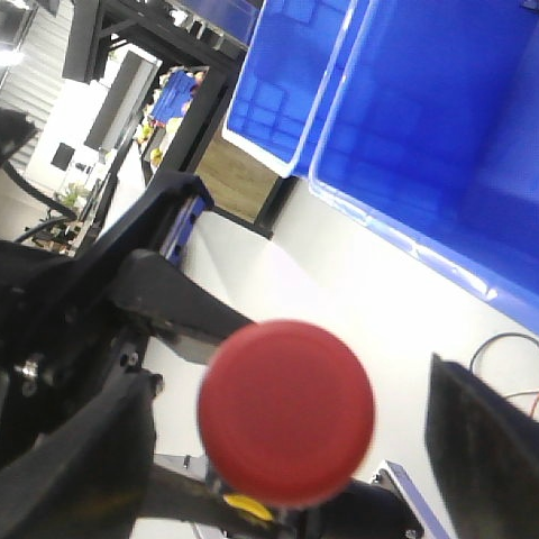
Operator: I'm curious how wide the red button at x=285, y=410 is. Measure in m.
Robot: 0.036 m
